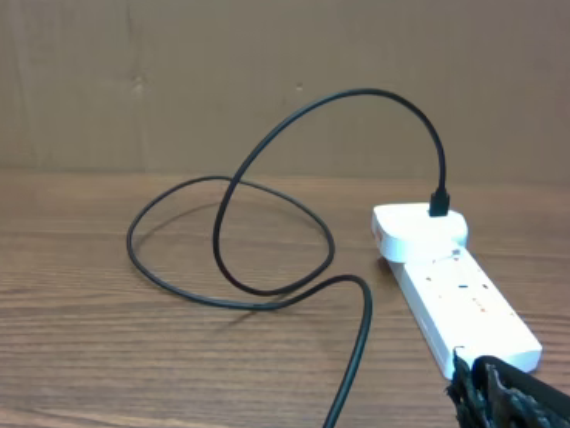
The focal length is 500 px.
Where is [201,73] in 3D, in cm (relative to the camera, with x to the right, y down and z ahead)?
(-9.8, -16.5, 57.4)

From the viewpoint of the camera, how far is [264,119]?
60.0 cm

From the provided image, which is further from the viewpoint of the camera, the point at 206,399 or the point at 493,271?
the point at 493,271

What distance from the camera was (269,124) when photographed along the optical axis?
60.3 centimetres

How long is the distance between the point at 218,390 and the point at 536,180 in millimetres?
488

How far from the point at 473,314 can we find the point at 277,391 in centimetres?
14.7

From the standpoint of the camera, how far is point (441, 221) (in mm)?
418

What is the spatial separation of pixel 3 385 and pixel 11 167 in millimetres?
406

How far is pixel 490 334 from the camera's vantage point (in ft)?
1.139

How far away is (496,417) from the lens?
0.092 meters

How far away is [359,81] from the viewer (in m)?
0.579

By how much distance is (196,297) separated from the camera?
0.402 metres

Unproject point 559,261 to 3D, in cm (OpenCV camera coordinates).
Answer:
(24.2, 4.2, 47.8)

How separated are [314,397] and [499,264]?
234 mm

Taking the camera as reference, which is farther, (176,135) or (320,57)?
(176,135)

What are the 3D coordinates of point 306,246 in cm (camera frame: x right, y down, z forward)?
(1.9, 3.0, 48.3)

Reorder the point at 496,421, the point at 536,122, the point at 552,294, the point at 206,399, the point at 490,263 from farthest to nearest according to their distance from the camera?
the point at 536,122
the point at 490,263
the point at 552,294
the point at 206,399
the point at 496,421

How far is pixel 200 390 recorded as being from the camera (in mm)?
323

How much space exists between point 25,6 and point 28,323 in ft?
1.244

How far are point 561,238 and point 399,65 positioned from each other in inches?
9.44

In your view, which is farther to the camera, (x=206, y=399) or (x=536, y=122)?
(x=536, y=122)

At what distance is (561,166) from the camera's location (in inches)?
24.69

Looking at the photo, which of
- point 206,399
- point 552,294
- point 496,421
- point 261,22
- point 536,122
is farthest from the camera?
point 536,122
